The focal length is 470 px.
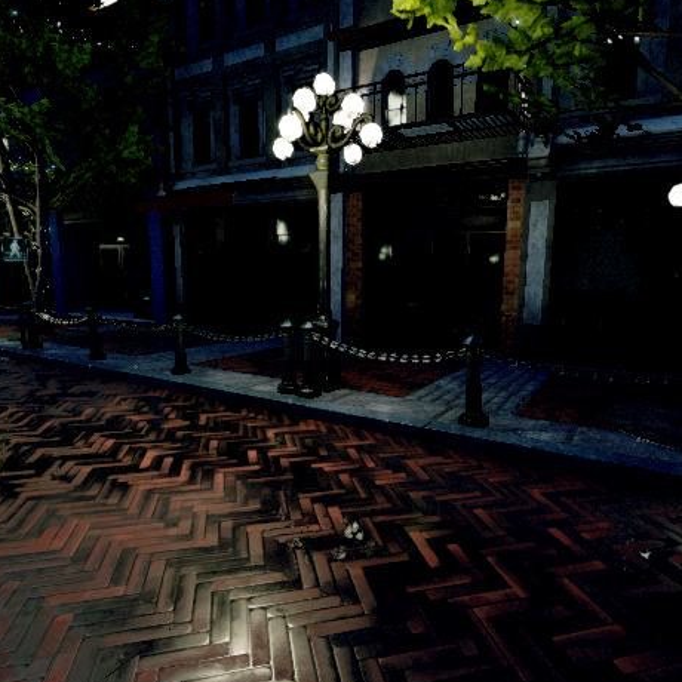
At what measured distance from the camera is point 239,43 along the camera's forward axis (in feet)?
36.4

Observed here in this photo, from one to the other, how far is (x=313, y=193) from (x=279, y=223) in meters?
1.21

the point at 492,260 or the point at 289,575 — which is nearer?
the point at 289,575

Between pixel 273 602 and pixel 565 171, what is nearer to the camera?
pixel 273 602

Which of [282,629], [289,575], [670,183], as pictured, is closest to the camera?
[282,629]

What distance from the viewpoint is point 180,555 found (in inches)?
107

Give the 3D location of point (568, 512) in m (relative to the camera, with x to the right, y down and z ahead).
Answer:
(1.56, 1.17, 3.14)

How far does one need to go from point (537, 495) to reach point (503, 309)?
552cm

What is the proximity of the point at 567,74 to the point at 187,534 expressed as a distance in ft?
19.6

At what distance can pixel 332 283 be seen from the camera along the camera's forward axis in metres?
10.2

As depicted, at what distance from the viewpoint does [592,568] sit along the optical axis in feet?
8.26

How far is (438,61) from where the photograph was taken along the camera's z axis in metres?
8.93

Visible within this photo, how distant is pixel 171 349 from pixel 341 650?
799cm

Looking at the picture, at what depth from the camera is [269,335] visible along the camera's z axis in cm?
591

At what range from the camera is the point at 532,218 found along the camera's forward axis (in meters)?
7.98

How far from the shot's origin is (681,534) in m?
2.85

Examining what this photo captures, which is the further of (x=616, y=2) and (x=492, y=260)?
(x=492, y=260)

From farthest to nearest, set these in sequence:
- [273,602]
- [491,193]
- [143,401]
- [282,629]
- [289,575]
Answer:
[491,193] → [143,401] → [289,575] → [273,602] → [282,629]

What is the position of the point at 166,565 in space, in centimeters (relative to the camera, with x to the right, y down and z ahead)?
(-95, 123, 263)

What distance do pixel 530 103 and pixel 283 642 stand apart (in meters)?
6.77

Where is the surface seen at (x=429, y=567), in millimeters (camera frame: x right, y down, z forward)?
(489, 1246, 2567)

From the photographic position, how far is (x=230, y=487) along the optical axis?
3576mm

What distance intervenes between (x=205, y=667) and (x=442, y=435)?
2.89 m
